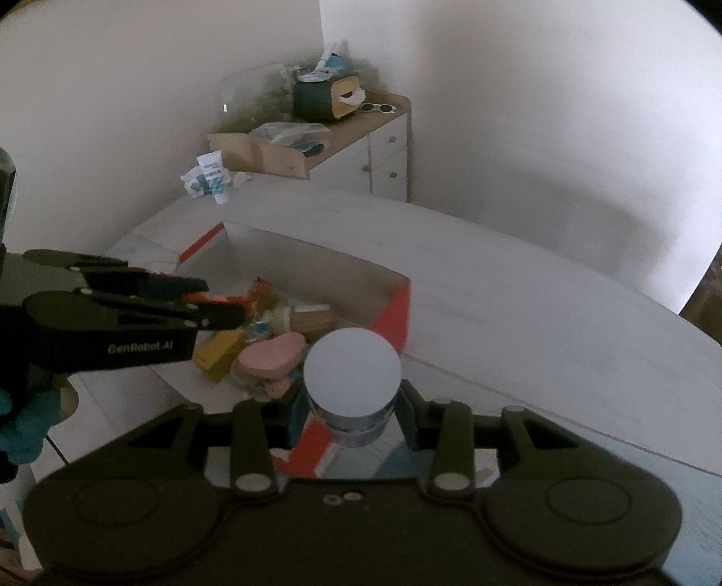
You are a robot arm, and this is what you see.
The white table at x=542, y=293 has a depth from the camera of 446 mm.
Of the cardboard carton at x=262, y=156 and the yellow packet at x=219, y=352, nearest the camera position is the yellow packet.
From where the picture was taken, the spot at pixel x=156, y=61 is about 530 mm away.
